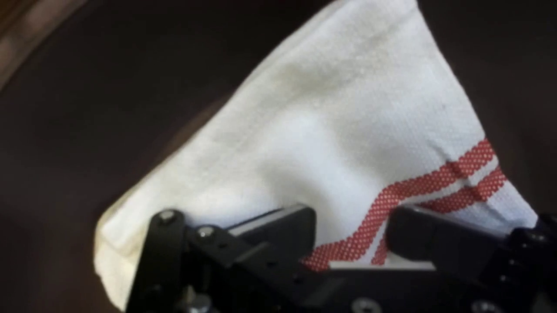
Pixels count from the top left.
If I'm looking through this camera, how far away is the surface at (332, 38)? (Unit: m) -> Close to 0.121m.
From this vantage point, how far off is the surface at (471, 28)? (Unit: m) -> I'd say 0.133m.
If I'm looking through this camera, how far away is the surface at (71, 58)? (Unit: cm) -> Around 10.5cm.
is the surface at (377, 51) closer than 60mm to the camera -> No.
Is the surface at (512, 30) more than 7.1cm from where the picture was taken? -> Yes.
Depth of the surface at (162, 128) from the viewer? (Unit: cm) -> Maybe 13.8cm.
